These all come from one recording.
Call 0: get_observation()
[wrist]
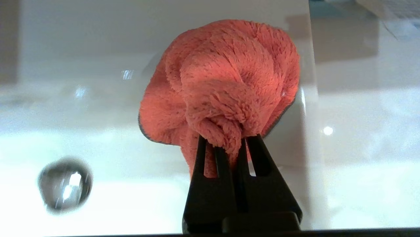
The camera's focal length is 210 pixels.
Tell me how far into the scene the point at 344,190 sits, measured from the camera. 22.8 cm
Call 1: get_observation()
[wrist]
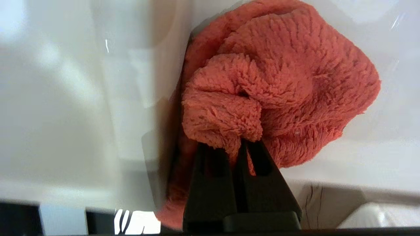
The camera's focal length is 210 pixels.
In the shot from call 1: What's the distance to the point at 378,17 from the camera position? 10.9 cm
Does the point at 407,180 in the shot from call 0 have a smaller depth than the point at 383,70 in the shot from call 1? no
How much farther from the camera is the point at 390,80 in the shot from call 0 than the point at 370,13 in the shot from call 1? 11.9 cm
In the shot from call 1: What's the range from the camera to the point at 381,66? 12.2 cm
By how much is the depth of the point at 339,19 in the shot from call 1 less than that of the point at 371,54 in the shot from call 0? 11.8 cm
